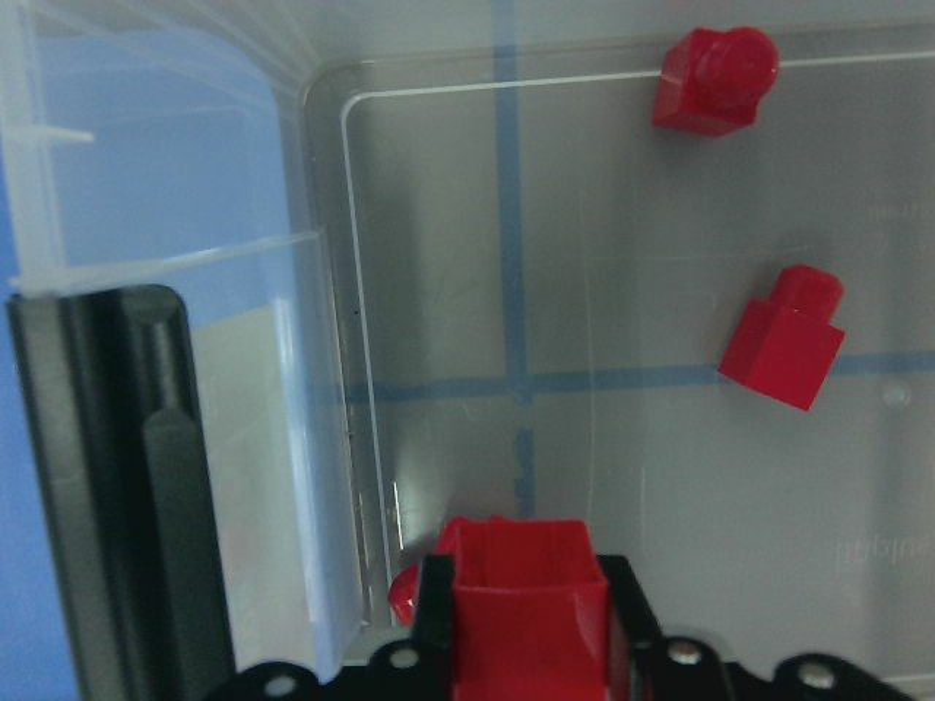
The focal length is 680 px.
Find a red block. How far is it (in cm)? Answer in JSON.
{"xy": [525, 602], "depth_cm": 13.0}
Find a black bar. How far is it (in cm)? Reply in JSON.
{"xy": [101, 484], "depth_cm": 14.6}
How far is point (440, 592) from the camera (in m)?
0.139
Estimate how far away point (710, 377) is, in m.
0.316
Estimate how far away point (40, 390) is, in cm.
14.1
